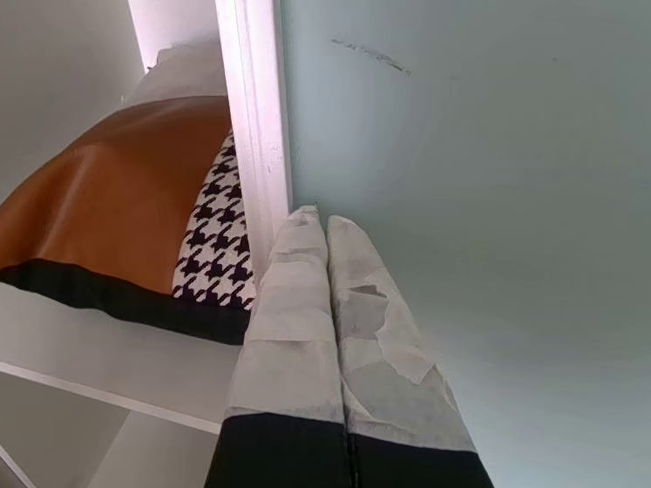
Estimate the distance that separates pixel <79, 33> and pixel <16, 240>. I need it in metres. 0.307 m.
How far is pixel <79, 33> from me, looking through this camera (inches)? 24.4 in.
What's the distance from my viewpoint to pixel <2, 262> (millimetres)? 423 mm.
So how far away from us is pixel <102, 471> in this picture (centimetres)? 85.7 cm.
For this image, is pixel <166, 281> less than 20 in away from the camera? Yes.
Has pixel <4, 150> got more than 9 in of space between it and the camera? Yes.
